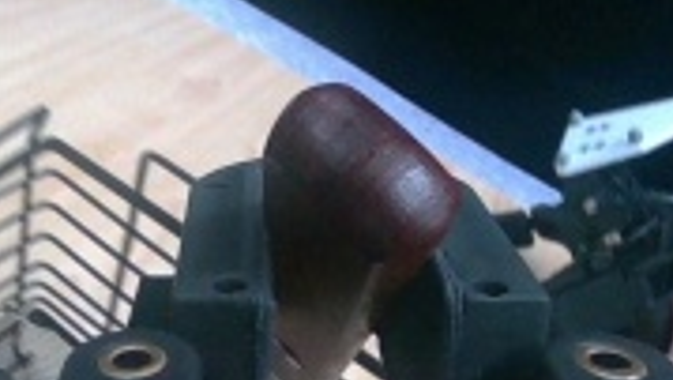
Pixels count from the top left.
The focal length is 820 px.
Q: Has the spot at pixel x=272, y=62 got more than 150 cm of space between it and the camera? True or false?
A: False
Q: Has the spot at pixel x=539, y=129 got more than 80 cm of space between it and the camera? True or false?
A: True
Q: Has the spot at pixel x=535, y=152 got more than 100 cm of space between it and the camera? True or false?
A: True
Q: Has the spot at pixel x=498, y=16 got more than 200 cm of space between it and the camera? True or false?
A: False
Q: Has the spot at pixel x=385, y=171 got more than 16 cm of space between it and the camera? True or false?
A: False
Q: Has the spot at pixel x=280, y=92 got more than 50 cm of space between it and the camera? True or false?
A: True
